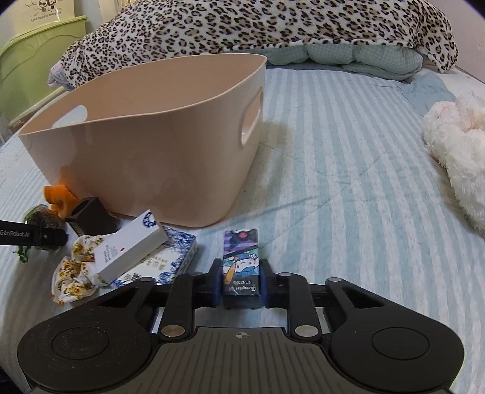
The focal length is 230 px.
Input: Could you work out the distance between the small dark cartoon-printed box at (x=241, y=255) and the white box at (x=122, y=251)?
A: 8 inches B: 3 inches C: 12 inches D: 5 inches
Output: B
